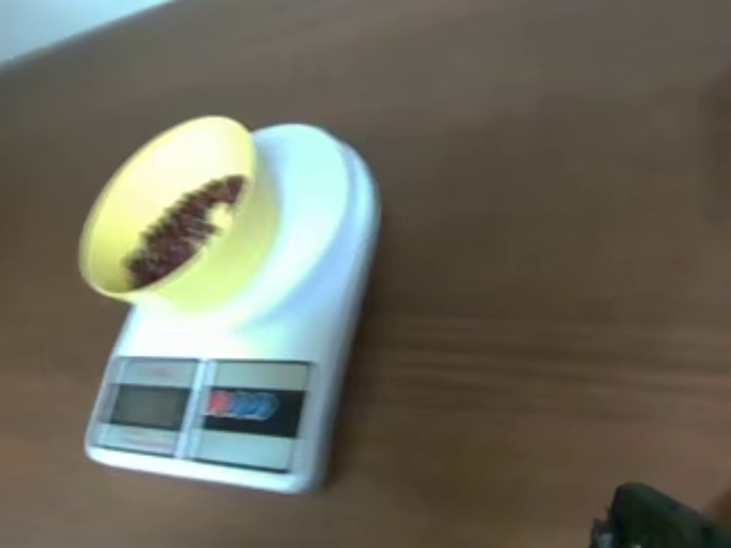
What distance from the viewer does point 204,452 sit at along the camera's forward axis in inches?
14.70

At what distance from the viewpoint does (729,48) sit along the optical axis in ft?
1.279

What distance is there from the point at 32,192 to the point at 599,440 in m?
0.543

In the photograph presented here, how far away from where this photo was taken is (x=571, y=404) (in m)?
0.324

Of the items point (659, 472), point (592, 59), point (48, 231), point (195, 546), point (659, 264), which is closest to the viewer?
point (659, 472)

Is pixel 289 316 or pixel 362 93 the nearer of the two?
pixel 289 316

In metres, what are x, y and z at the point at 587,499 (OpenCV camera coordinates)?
(0.084, 0.087, 0.301)

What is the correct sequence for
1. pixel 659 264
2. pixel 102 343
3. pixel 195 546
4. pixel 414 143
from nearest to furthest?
pixel 659 264, pixel 195 546, pixel 414 143, pixel 102 343

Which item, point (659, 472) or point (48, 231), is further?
point (48, 231)

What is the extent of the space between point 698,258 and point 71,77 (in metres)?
0.652

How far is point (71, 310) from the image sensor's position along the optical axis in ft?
1.704

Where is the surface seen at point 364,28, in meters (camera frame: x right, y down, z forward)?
(-0.002, -0.184, 0.545)

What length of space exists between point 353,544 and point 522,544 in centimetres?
7.4

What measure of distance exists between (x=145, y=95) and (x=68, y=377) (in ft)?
0.945

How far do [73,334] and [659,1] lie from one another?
16.79 inches

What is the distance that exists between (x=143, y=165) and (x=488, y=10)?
0.247m

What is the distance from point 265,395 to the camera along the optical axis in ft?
1.217

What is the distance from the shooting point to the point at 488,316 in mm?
364

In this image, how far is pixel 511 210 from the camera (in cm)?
39.3

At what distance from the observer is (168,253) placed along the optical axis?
425mm

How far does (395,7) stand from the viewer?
1.776ft

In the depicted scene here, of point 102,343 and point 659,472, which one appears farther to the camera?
point 102,343

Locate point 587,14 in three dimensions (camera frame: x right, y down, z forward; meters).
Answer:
(0.129, -0.153, 0.448)
